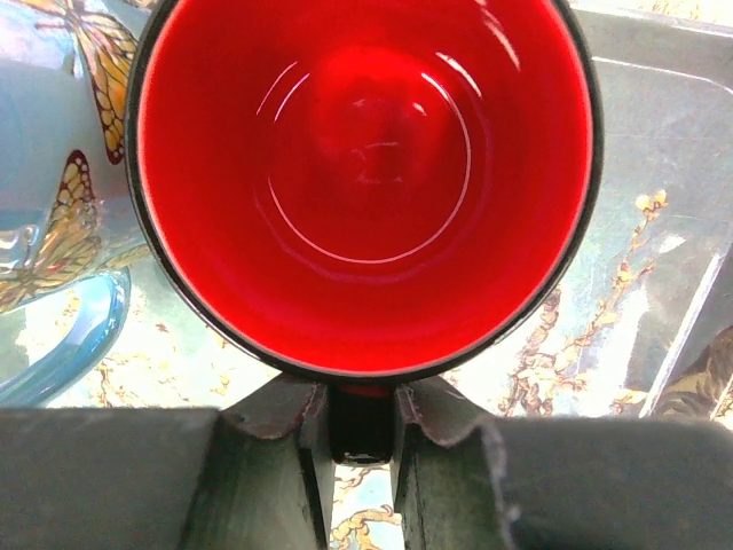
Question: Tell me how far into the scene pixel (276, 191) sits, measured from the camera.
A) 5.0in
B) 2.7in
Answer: A

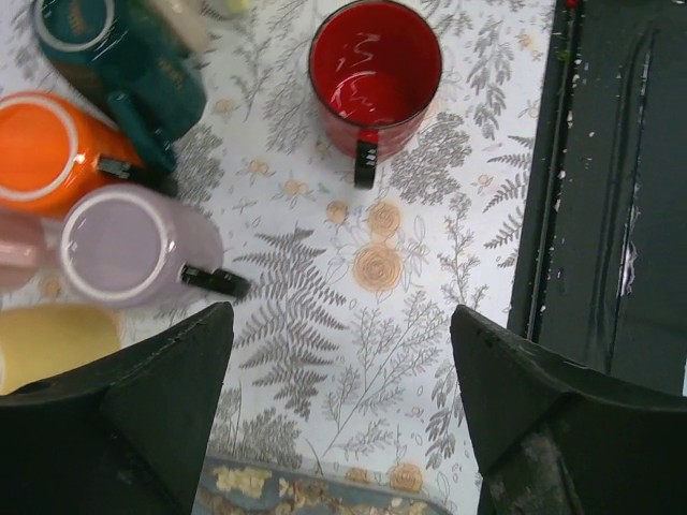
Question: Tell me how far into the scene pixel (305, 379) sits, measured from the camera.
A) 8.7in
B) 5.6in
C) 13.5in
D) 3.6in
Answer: C

